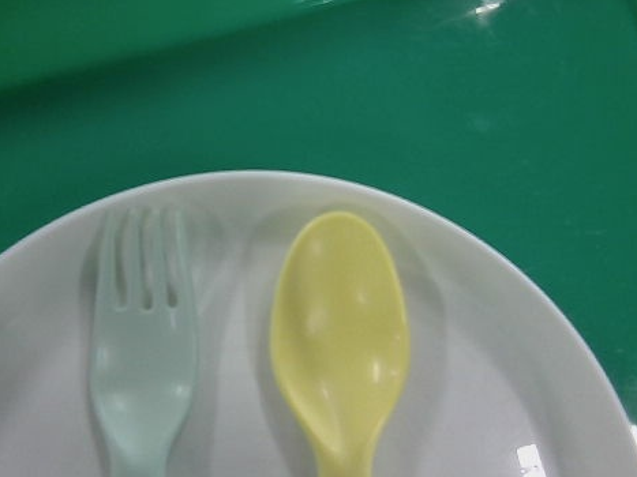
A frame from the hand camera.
distance from camera to point 308,87 = 173 millimetres
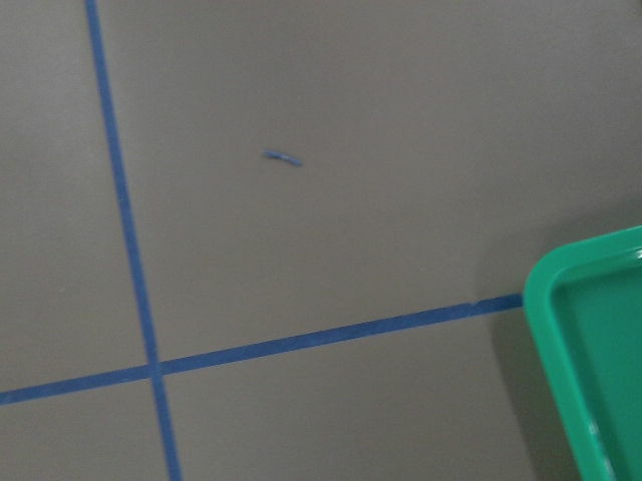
distance from camera to point 431,146 = 329 millimetres
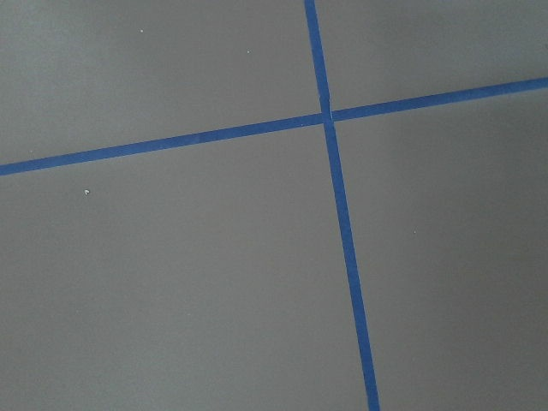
distance from camera to point 445,71 = 342 millimetres
